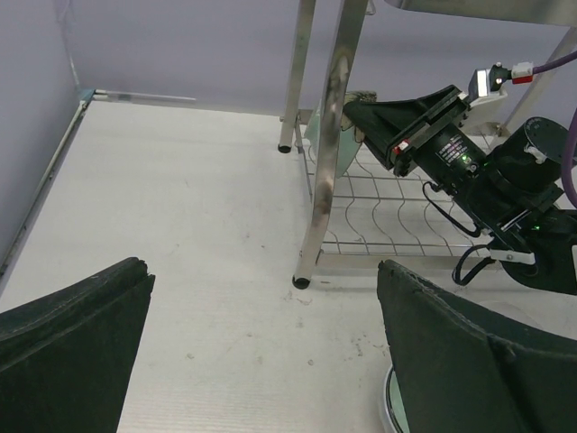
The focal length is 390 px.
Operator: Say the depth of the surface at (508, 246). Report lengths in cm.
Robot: 39.4 cm
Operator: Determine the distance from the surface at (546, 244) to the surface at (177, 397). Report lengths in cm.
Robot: 39.3 cm
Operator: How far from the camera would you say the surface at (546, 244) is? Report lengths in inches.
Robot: 14.4 in
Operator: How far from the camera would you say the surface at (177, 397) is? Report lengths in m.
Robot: 0.401 m
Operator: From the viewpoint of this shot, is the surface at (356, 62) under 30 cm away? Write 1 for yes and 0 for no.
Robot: 0
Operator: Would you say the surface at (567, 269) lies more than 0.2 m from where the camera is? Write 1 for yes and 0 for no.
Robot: 1
